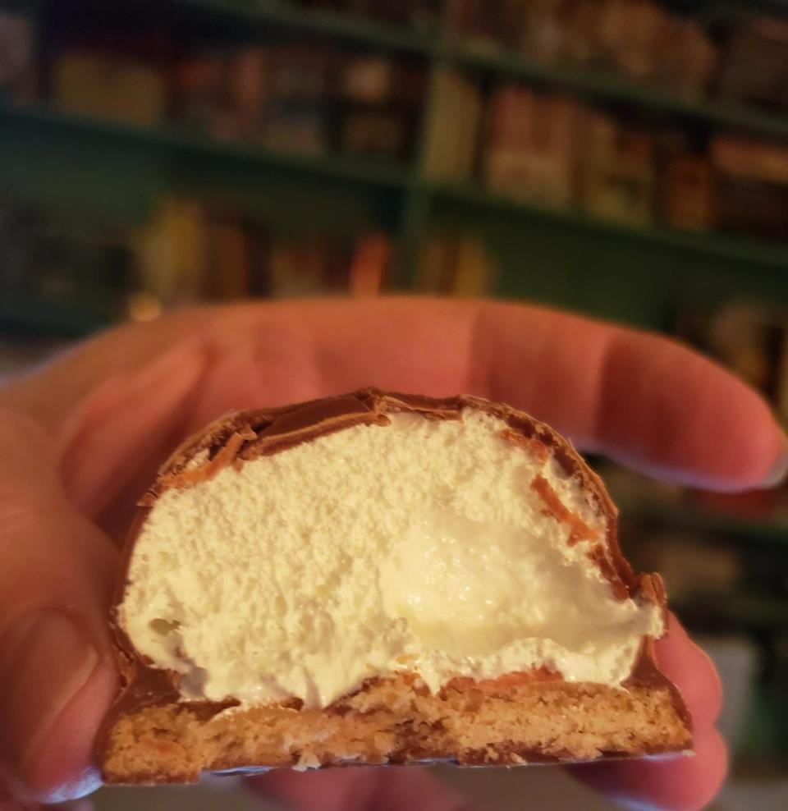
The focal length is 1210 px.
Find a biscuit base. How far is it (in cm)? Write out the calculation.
Pixel: (398, 728)
Endpoints: (107, 744), (685, 716)
Size in pixels = √((685 - 107)² + (744 - 716)²) = 579 px
Real size ≈ 5.5 cm
Depth = focal length · real size / size in pixels = 1210 · 5.5 / 579 = 11.5 cm
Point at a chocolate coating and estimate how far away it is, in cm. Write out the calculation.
Pixel: (341, 417)
Endpoints: (131, 528), (603, 491)
Size in pixels = √((603 - 131)² + (528 - 491)²) = 473 px
Real size ≈ 4.5 cm
Depth = focal length · real size / size in pixels = 1210 · 4.5 / 473 = 11.5 cm
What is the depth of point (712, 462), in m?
0.142
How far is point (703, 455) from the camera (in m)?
0.142
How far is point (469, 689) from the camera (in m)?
0.116
